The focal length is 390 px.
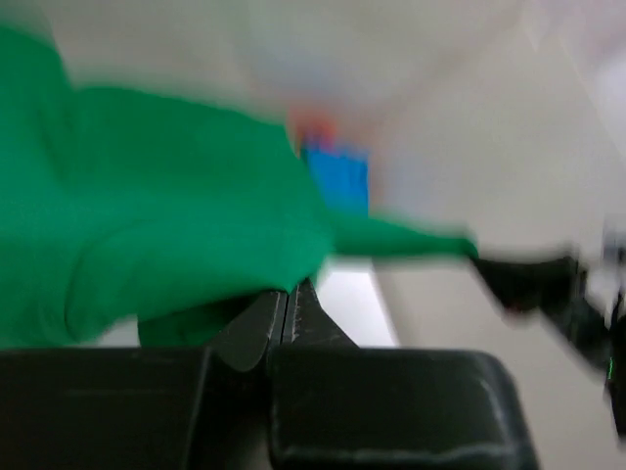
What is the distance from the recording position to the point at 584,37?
65.5cm

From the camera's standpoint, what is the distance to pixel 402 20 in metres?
0.686

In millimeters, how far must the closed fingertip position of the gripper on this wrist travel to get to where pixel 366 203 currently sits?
764

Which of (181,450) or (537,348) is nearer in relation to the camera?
(181,450)

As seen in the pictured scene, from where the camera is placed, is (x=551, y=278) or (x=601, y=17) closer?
(x=551, y=278)

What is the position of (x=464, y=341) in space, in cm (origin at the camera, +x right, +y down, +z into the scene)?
(33.5, 21.6, 80.7)

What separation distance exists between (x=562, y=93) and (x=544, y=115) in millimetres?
44

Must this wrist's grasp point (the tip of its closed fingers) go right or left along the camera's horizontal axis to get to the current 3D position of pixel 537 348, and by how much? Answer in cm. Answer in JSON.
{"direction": "right", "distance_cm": 43.7}

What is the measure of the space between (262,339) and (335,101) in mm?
909

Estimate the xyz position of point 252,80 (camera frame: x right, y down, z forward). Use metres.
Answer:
(-0.101, -0.302, 0.732)

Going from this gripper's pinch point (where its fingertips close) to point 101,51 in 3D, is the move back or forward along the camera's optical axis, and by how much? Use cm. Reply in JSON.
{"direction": "forward", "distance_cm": 39.2}

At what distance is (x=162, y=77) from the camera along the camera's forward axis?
640 millimetres

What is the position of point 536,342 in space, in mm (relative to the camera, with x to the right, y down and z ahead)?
(431, 193, 709)

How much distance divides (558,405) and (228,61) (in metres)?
0.846

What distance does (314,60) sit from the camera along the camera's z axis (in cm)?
73.0

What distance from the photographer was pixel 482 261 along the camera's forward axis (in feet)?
1.603

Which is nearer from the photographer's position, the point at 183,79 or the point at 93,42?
the point at 93,42

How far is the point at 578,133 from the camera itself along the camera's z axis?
0.681 meters

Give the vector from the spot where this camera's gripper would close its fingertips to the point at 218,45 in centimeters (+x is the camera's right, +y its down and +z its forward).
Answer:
(-13.3, -32.3, 45.6)

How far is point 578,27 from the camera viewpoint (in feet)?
2.160

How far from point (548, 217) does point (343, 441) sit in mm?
846

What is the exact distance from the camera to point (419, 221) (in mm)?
931

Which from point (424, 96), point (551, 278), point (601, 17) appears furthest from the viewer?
point (424, 96)

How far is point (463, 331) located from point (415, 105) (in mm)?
522

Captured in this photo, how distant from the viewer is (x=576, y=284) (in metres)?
0.435

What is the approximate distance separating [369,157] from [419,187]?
0.163 m

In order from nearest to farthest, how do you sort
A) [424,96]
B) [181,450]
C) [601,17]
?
[181,450] → [601,17] → [424,96]
